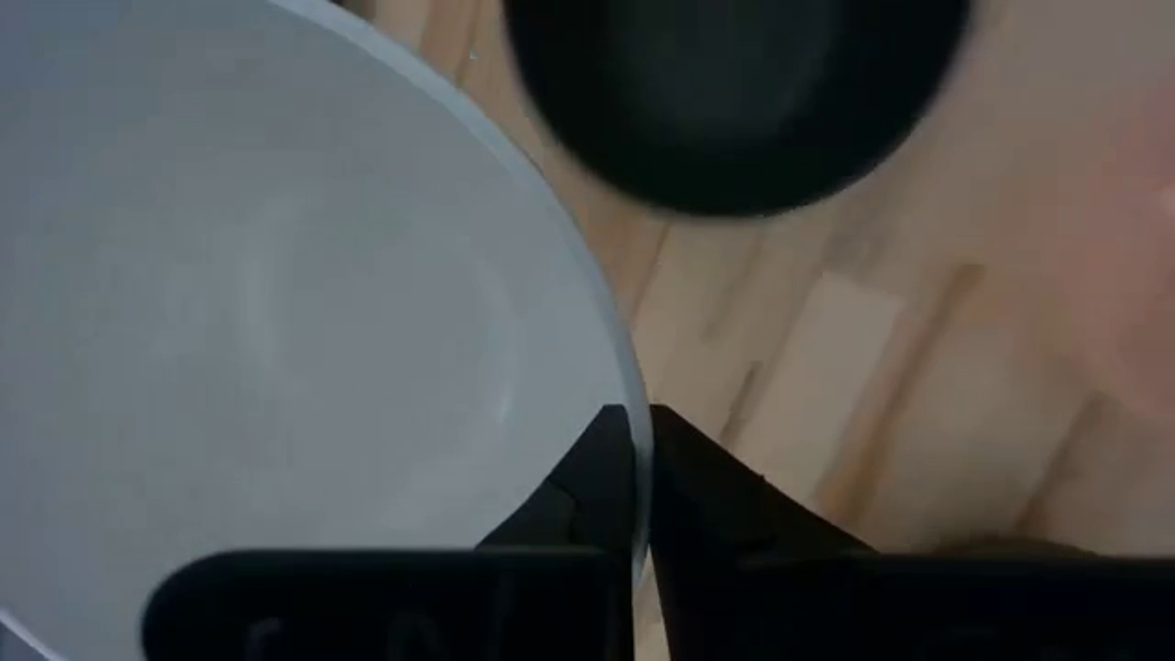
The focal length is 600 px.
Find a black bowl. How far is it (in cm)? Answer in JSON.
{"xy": [727, 103], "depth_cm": 25.1}
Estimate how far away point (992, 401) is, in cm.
27.5
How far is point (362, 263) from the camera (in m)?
0.13
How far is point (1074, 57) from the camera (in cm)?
24.4
